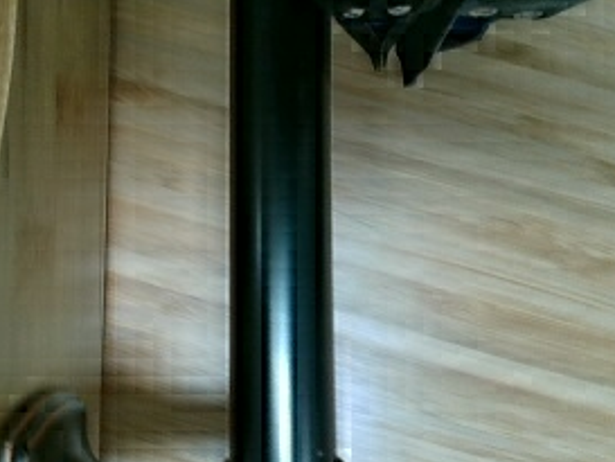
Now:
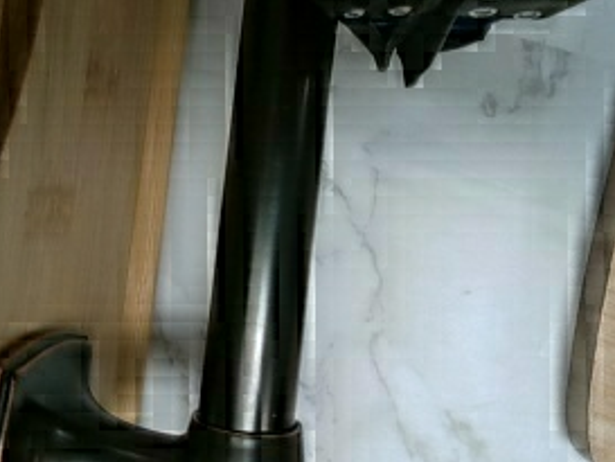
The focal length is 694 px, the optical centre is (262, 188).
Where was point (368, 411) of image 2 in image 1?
out of view
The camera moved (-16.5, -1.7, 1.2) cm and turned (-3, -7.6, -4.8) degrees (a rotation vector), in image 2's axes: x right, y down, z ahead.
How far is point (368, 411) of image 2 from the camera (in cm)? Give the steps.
In image 1: out of view, so can't triangulate
Depth by eye ≈ 22.8 cm
